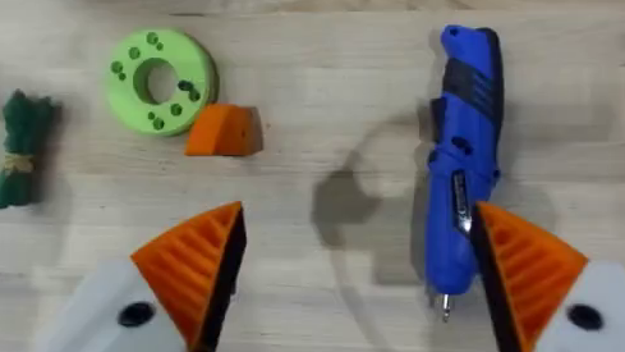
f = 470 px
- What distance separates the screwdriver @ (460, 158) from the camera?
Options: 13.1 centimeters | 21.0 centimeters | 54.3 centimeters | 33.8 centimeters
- 33.8 centimeters
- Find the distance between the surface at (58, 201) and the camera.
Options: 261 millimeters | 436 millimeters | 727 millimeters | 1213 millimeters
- 436 millimeters
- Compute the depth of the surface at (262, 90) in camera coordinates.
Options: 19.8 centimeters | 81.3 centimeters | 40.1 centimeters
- 40.1 centimeters
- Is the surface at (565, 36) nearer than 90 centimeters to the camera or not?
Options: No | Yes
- Yes
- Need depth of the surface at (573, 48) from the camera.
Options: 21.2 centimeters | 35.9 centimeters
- 35.9 centimeters
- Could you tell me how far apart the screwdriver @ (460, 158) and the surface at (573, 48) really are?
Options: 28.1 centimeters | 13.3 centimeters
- 13.3 centimeters
